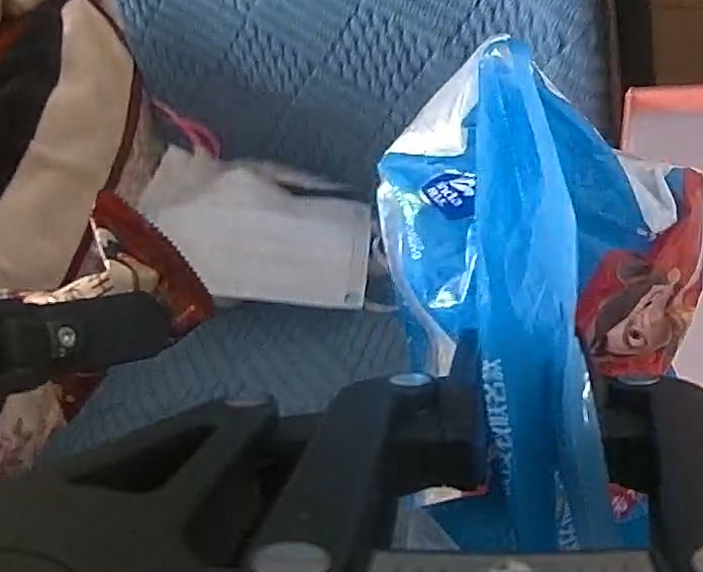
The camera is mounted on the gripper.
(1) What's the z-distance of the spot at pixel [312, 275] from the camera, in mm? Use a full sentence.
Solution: The spot at pixel [312, 275] has a depth from the camera of 506 millimetres.
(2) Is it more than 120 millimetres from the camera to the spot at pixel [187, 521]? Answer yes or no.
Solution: no
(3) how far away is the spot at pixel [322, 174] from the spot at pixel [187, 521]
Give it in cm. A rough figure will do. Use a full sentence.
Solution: Measured in 3D, the distance from the spot at pixel [187, 521] to the spot at pixel [322, 174] is 52 centimetres.
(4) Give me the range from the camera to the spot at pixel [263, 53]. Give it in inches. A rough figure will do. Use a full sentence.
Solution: From the lens, the spot at pixel [263, 53] is about 20 inches away.
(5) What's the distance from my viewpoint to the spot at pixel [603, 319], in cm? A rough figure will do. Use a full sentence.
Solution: The camera is separated from the spot at pixel [603, 319] by 13 centimetres.
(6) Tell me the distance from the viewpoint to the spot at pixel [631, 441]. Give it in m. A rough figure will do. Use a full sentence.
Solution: From the viewpoint of this photo, the spot at pixel [631, 441] is 0.09 metres away.
